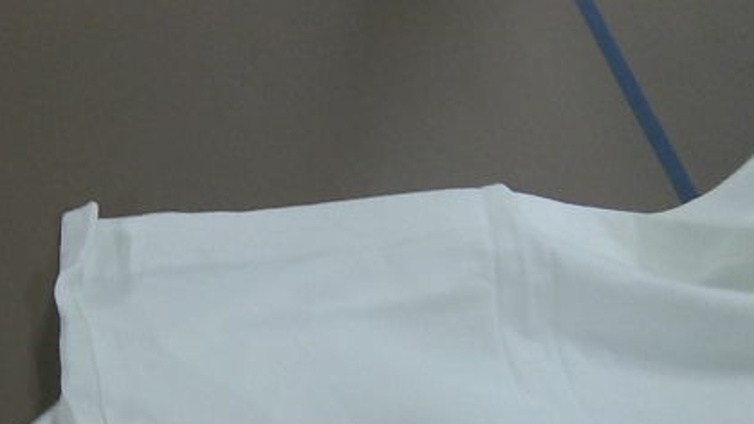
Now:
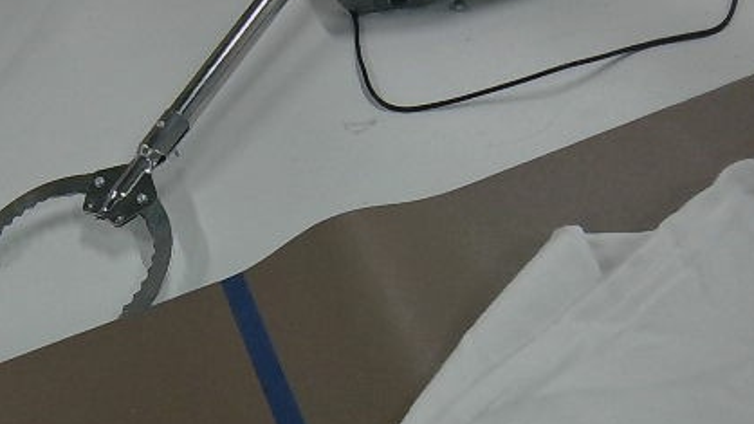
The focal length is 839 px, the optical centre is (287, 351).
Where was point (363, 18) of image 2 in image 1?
out of view
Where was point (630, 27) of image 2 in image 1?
out of view
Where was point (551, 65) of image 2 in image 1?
out of view
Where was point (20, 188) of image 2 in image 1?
out of view
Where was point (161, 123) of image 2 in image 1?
out of view
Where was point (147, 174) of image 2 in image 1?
out of view
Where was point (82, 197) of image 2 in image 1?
out of view
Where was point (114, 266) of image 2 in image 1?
out of view
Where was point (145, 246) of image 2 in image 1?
out of view
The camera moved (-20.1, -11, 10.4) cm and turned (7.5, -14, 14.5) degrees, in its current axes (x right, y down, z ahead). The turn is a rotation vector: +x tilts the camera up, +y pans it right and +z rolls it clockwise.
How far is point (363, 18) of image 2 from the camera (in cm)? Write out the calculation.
Same point in image 1: out of view, so can't triangulate
Depth by eye: about 60.6 cm
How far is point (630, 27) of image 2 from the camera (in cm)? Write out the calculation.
Same point in image 1: out of view, so can't triangulate
Depth by eye: about 55.5 cm
